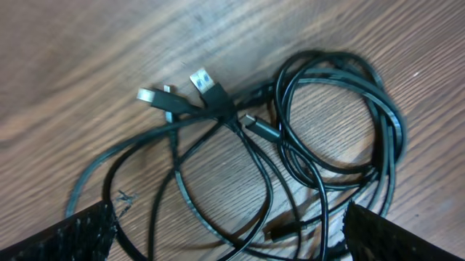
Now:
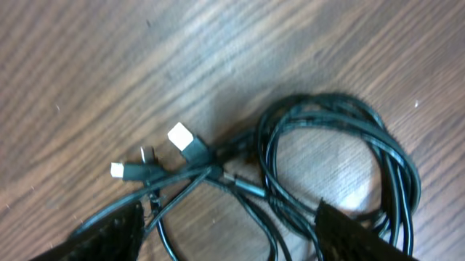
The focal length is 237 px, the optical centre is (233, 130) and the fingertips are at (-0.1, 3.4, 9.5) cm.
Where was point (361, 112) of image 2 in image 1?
[369, 74]
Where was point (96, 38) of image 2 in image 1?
out of view
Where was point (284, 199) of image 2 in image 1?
[294, 143]
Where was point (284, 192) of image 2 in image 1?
[295, 137]
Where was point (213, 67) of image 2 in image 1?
[243, 16]
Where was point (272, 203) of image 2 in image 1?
[284, 145]
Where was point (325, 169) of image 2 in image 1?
[329, 124]
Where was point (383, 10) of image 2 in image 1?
out of view
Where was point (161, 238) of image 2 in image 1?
[174, 174]
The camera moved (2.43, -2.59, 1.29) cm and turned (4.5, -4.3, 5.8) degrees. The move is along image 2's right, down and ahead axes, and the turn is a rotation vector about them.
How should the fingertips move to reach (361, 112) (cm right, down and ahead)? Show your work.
Same point in image 1: (369, 74)
Lens distortion: small
Without the rotation = (369, 74) rotated by (-4.5, 4.3, -5.8) degrees = (385, 77)
Parallax in y = 77 - 112 = -35 px
Pixels from centre = 77 - 130 = -53 px
Depth = (focal length × move down - pixels from centre × move ahead) / parallax = (237 × (-2.59) - (-53) × 1.29) / (-35) = (-613.83 - (-68.37)) / (-35) = -545.46 / (-35) = 15.6 cm
Right of the camera = (x - centre x) × depth / focal length = (361 - 233) × 15.6 / 237 = 8.4 cm
Down from the camera = (y - centre y) × depth / focal length = (112 - 130) × 15.6 / 237 = -1.2 cm
Offset = (right, down, depth) - fingertips = (8.4, -1.2, 15.6) - (-0.1, 3.4, 9.5) = (8.5, -4.6, 6.1) cm
Would closing now pinch that exact spot? no
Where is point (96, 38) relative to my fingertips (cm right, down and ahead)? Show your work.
Same point in image 1: out of view, so can't triangulate
Depth by eye ≈ 15.2 cm
Right of the camera ≈ -8.9 cm
Down from the camera ≈ -6.0 cm
Offset = (right, down, depth) - fingertips = (-8.9, -6.0, 15.2) - (-0.1, 3.4, 9.5) = (-8.8, -9.4, 5.7) cm
Would closing now pinch that exact spot? no
